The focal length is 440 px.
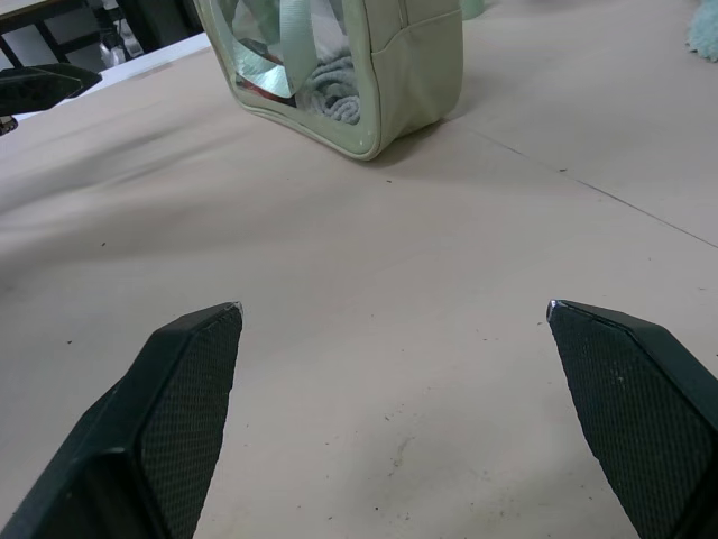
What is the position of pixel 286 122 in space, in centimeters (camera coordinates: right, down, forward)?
(-6.1, -13.4, 39.6)

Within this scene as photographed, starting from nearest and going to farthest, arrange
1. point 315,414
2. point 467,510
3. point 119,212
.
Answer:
point 467,510 → point 315,414 → point 119,212

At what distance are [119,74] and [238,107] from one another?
1.105ft

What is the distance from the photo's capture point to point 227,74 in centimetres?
43.1

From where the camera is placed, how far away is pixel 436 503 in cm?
14.3

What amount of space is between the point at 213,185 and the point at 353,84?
134 millimetres

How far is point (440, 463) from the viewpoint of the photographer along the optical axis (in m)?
0.15

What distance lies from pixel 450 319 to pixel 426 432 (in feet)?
0.18

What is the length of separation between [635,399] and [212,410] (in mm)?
72

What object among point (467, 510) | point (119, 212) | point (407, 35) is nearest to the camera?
point (467, 510)

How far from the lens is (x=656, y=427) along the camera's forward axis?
66 millimetres

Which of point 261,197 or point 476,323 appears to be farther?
point 261,197

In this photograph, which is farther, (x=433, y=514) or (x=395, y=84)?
(x=395, y=84)

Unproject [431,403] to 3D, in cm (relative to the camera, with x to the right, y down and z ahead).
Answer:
(2.9, 5.0, 16.9)

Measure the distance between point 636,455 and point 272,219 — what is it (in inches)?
10.11

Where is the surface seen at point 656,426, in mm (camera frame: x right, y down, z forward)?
(46, 23, 66)

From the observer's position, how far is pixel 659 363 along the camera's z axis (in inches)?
2.64

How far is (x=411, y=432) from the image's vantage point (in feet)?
0.53

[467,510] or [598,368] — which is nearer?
[598,368]

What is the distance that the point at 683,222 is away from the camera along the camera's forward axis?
211mm

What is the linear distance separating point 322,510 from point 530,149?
250 millimetres

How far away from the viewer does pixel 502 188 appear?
26.7 centimetres

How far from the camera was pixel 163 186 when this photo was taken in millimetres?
367
